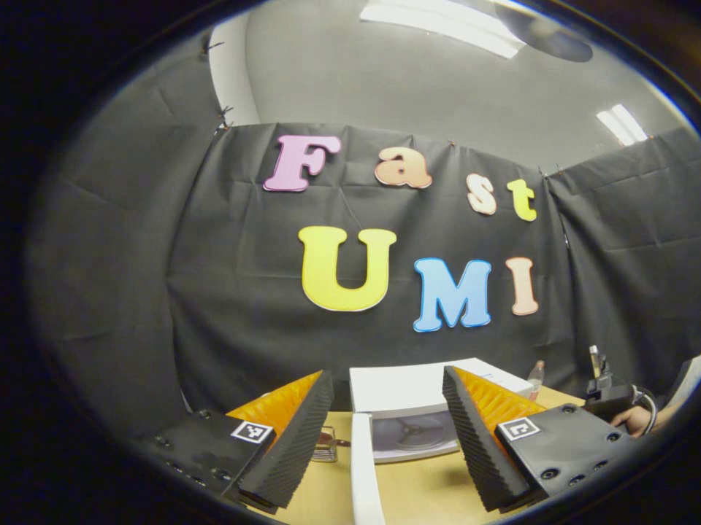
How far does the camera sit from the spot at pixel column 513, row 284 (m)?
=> 0.918 m
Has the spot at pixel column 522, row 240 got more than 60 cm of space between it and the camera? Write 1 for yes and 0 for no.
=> 1
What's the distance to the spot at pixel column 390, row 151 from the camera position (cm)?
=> 96.7 cm
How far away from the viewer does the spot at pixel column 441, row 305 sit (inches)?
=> 34.3 in
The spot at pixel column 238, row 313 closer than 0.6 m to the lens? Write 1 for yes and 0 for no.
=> 0
